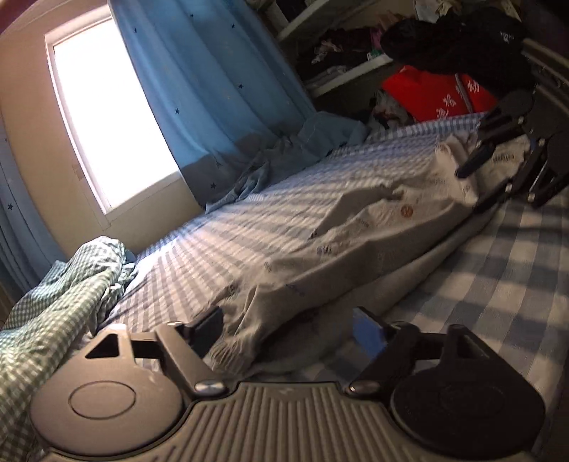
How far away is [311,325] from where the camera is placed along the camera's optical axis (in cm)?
20.2

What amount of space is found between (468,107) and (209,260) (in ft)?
3.025

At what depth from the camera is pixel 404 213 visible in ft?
1.011

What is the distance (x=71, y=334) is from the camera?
0.387 m

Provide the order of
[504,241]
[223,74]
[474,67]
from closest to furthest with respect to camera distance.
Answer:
[504,241] < [474,67] < [223,74]

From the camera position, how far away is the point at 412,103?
0.788 meters

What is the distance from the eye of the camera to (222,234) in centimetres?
73.2

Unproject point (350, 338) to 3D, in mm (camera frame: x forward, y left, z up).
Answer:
(196, -50, -74)

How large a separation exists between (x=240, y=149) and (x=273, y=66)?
592 millimetres

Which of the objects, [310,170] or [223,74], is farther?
[223,74]

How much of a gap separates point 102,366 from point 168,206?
1.411 metres

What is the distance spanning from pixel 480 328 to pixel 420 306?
0.058 m

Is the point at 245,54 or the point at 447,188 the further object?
the point at 245,54

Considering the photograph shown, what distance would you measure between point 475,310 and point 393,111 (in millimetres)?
1277

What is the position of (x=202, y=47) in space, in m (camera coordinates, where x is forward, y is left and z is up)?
(1.204, 0.517, 1.209)

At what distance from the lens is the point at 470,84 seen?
56.3 centimetres

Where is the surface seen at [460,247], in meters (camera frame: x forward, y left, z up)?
(0.226, -0.175, -0.002)

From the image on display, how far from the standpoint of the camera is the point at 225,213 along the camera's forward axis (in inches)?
40.90

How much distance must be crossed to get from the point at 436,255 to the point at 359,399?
0.205 m

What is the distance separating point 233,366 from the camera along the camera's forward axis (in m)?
0.191

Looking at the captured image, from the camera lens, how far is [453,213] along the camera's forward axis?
0.231 meters

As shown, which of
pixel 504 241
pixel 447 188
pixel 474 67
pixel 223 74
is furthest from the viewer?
pixel 223 74

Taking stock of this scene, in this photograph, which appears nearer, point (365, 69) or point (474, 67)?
point (474, 67)
